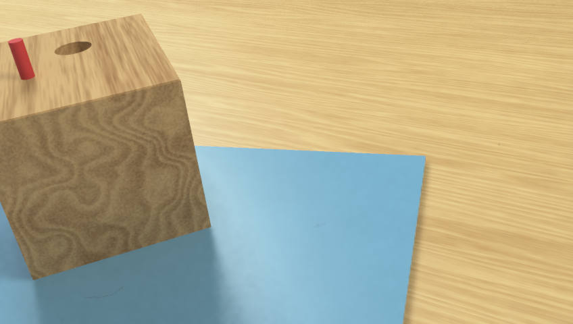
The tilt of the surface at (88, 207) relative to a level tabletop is 90°.
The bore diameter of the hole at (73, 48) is 14 millimetres.
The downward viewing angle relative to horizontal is 31°.
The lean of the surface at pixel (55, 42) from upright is 90°.
